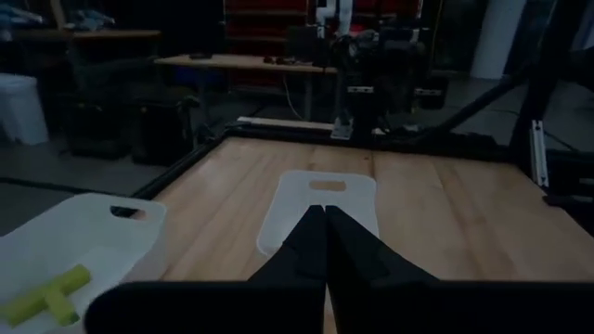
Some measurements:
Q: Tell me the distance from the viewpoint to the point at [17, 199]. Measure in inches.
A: 84.0 in
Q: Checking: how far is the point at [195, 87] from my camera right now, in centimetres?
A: 380.9 cm
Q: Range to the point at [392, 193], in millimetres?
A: 589 mm
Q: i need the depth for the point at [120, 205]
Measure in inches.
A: 15.4 in
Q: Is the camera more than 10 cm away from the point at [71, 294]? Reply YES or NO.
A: YES
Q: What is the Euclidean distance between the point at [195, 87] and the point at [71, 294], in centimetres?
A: 381.4 cm
